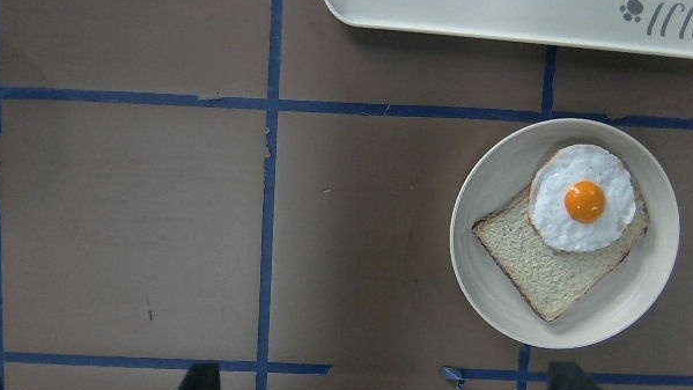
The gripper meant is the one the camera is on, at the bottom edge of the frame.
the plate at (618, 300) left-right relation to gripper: Right.
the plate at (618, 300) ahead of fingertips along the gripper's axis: 12.2 inches.
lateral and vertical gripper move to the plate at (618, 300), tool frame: 9.4 inches to the right and 3.2 inches down.
